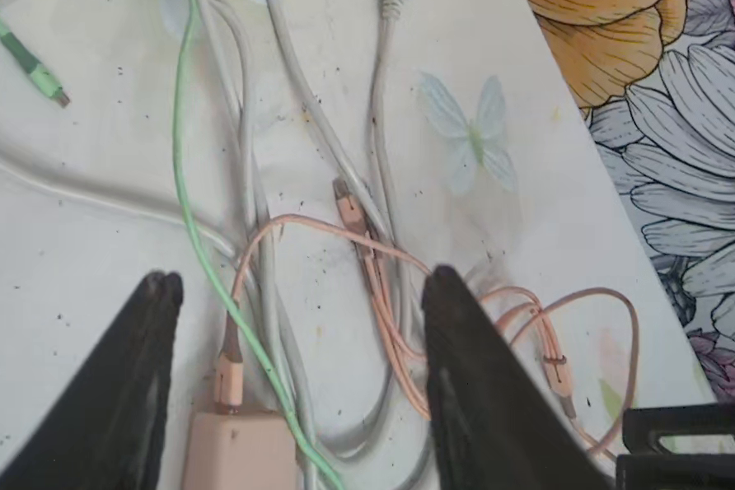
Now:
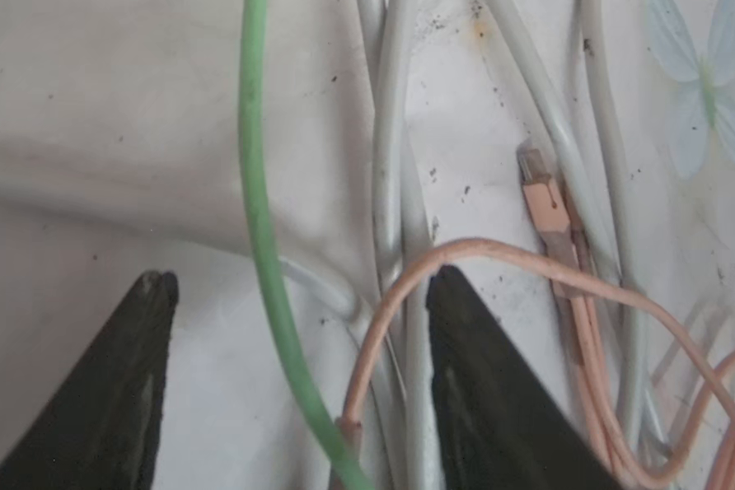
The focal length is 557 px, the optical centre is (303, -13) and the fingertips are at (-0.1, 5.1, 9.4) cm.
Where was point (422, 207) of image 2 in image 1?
[271, 208]
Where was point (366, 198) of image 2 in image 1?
[243, 207]
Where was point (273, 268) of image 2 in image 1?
[196, 236]
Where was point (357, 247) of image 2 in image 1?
[238, 229]
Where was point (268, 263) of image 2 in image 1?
[194, 234]
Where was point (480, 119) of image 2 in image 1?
[309, 166]
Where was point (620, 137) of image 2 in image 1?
[391, 172]
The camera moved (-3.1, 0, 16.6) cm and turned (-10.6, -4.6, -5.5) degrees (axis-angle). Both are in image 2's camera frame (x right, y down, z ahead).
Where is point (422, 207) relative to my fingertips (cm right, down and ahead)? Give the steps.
Same point in image 1: (271, 208)
Lens distortion: small
Corrected for the turn = (271, 208) rotated by (10.6, 4.6, 5.5) degrees = (301, 94)
Disparity in x = 301 - 422 = -121 px
Pixels from centre = 301 - 303 = -2 px
Depth = (focal length * move right - pixels from centre * move ahead) / disparity = (557 * (-3.1) - (-2) * 16.6) / (-121) = (-1726.7 - (-33.2)) / (-121) = -1693.5 / (-121) = 14.0 cm
Right of the camera ≈ 3.0 cm
Down from the camera ≈ 5.2 cm
From the fingertips = (right, down, depth) - fingertips = (3.0, 5.2, 14.0) - (-0.1, 5.1, 9.4) = (3.1, 0.1, 4.6) cm
Between the fingers? no
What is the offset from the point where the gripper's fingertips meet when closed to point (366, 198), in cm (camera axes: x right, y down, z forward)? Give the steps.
Same point in image 1: (243, 207)
Lens distortion: small, but non-square pixels can throw off triangulation
Estimated depth ≈ 13.9 cm
Right of the camera ≈ 1.6 cm
Down from the camera ≈ 4.9 cm
From the fingertips = (right, down, depth) - fingertips = (1.6, 4.9, 13.9) - (-0.1, 5.1, 9.4) = (1.7, -0.2, 4.5) cm
Between the fingers? no
